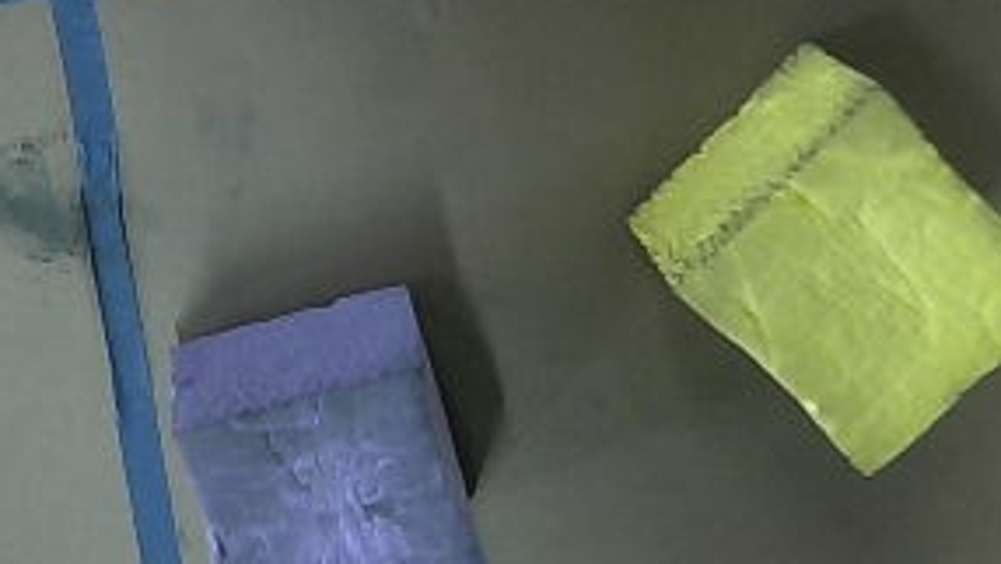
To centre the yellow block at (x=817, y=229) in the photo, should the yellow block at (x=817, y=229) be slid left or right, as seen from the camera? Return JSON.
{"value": "left"}
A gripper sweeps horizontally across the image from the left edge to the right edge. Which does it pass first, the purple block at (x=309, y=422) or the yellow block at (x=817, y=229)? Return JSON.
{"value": "the purple block"}
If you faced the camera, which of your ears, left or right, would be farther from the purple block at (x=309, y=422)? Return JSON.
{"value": "left"}
